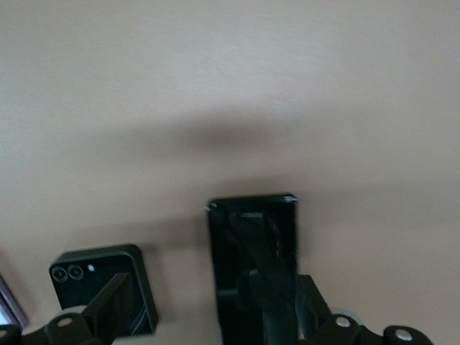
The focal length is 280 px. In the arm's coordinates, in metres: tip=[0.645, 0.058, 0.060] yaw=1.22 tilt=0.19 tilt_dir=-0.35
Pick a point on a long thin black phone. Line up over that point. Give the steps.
Long thin black phone: at (248, 245)
Where the gripper would land: (219, 234)
Gap right in the picture ≈ 0.023 m
Gap up in the picture ≈ -0.011 m
Picture right, in the arm's axes = (cos(yaw), sin(yaw)) = (cos(1.22), sin(1.22)) = (0.344, 0.939)
Picture up, in the arm's axes = (-sin(yaw), cos(yaw)) = (-0.939, 0.344)
Move = gap right * picture right + gap up * picture up = 0.023 * (0.344, 0.939) + (-0.011) * (-0.939, 0.344) = (0.018, 0.018) m
New position = tip + move = (0.645, 0.058) + (0.018, 0.018) = (0.663, 0.076) m
Length of the move = sqrt(0.018^2 + 0.018^2) = 0.025 m
Already lined up (within 0.02 m)? 0.025 >= 0.02, so no
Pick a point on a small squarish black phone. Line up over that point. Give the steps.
Small squarish black phone: at (87, 276)
Where the gripper would land: (219, 234)
Gap right in the picture ≈ -0.109 m
Gap up in the picture ≈ -0.034 m
Picture right, in the arm's axes = (cos(yaw), sin(yaw)) = (cos(1.22), sin(1.22)) = (0.344, 0.939)
Picture up, in the arm's axes = (-sin(yaw), cos(yaw)) = (-0.939, 0.344)
Move = gap right * picture right + gap up * picture up = -0.109 * (0.344, 0.939) + (-0.034) * (-0.939, 0.344) = (-0.006, -0.114) m
New position = tip + move = (0.645, 0.058) + (-0.006, -0.114) = (0.639, -0.056) m
Length of the move = sqrt((-0.006)^2 + (-0.114)^2) = 0.114 m
Already lined up (within 0.02 m)? 0.114 >= 0.02, so no
